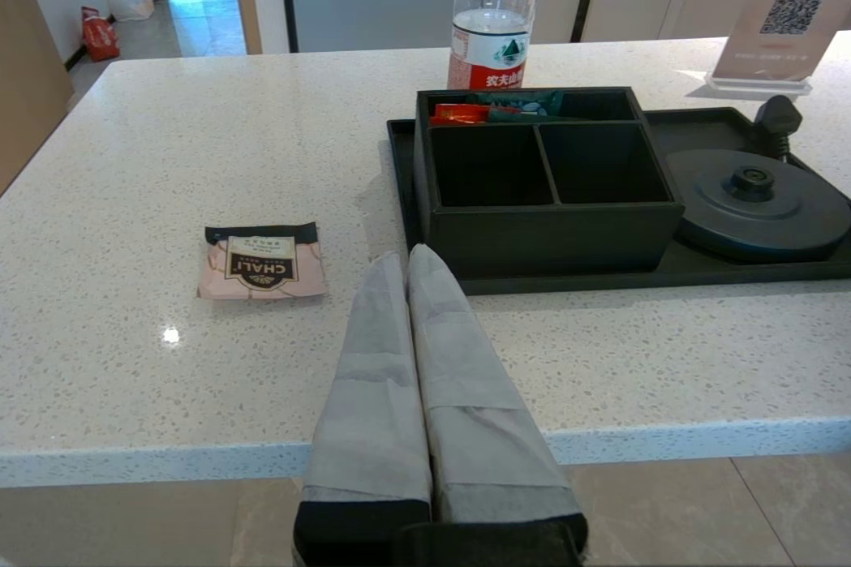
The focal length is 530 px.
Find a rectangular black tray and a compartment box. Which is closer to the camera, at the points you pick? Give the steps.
Rectangular black tray: pixel (685, 128), depth ≈ 53.3 cm
Compartment box: pixel (544, 195), depth ≈ 35.7 cm
Comparison: 35.7 < 53.3
Answer: compartment box
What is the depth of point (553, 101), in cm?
39.9
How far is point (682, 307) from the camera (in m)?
0.36
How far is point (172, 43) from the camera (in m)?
3.23
